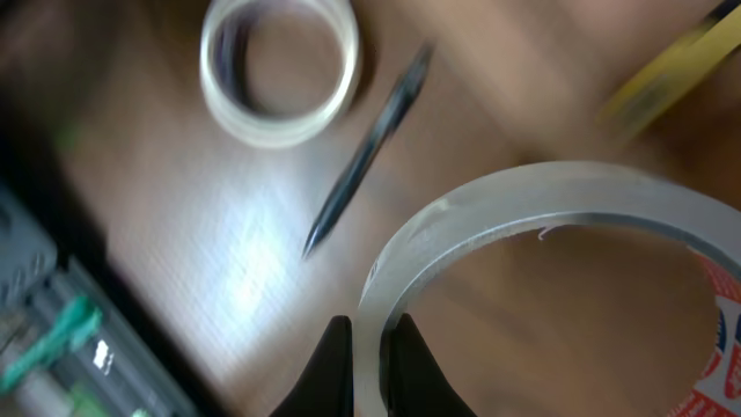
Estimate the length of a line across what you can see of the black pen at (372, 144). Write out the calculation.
Physical span: about 14.9 cm
Opposite edges: (304, 258), (431, 49)
Apparent span = sqrt((431 - 304)^2 + (258 - 49)^2) = 245 px
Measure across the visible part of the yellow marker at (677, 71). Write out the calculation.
Physical span: about 2.4 cm
Opposite edges: (662, 52), (692, 88)
Apparent span = sqrt((692 - 662)^2 + (88 - 52)^2) = 47 px
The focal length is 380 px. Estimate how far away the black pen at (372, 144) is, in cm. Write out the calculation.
Depth = focal length * physical span / apparent span = 380 * 14.9 / 245 = 23.1 cm
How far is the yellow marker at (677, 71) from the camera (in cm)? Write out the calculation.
Depth = focal length * physical span / apparent span = 380 * 2.4 / 47 = 19.4 cm
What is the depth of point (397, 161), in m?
0.229
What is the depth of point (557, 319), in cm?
23.1
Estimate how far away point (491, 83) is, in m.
0.216
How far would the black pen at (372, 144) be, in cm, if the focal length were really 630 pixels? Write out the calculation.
Depth = focal length * physical span / apparent span = 630 * 14.9 / 245 = 38.3 cm
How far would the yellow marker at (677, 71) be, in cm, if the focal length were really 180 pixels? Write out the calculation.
Depth = focal length * physical span / apparent span = 180 * 2.4 / 47 = 9.2 cm
